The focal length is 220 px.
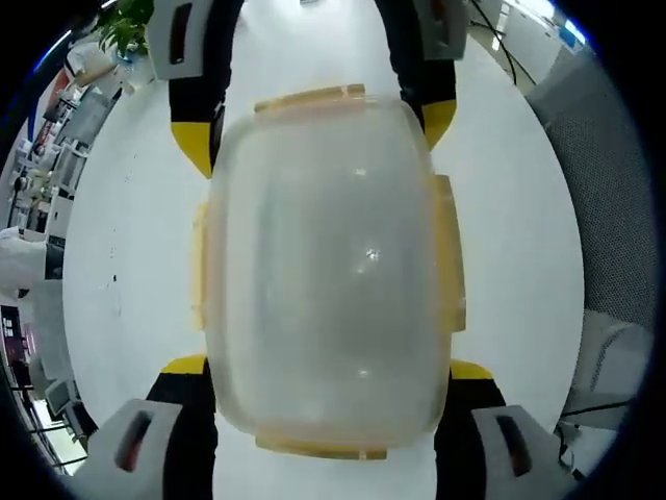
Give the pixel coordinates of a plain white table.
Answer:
(125, 260)

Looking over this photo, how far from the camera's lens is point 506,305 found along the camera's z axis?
0.128 m

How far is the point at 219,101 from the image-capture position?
2.53 inches

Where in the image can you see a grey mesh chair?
(614, 208)

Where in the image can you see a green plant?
(120,26)

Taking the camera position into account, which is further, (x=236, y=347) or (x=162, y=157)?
(x=162, y=157)

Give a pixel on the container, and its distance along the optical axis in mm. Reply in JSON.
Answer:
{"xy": [325, 277], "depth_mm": 121}

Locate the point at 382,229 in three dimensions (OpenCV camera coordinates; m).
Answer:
(0.029, -0.016, 0.121)

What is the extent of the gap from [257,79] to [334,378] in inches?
12.87

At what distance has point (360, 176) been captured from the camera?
0.408 feet

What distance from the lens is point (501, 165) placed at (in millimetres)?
141

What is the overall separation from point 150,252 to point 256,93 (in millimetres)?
226

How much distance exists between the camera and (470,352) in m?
0.128

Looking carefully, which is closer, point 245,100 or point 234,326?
point 234,326

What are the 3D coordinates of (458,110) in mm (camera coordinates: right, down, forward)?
(127, -145, 155)

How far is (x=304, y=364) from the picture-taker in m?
0.114

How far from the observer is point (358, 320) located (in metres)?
0.115

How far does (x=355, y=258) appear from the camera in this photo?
121 mm

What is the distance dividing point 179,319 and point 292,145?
188 millimetres

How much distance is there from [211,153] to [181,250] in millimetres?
139

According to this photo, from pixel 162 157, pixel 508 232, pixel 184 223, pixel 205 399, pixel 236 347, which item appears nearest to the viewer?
pixel 205 399
